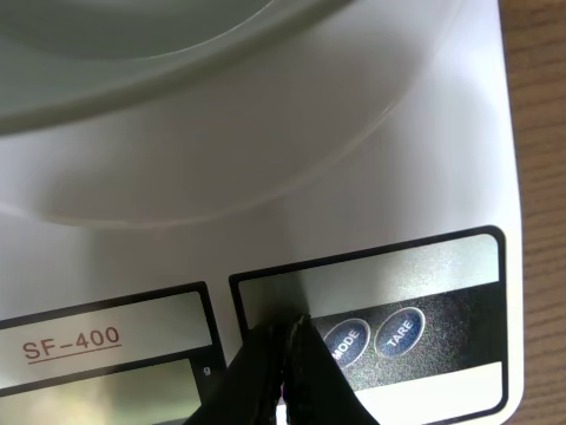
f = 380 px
How much distance separates the camera from pixel column 335, row 195?

90 millimeters

Estimate the camera's range to pixel column 472, row 66.

88 millimeters

what depth is pixel column 39, row 256 at

86 millimeters

Guess how far pixel column 474, row 243 is from the lens.

94 millimeters

Quick one: depth of pixel column 170, row 345?

94 millimeters

Estimate the camera's range to pixel column 155, row 242.

88 millimeters

From the camera, how far is pixel column 372, row 270?

94 millimeters

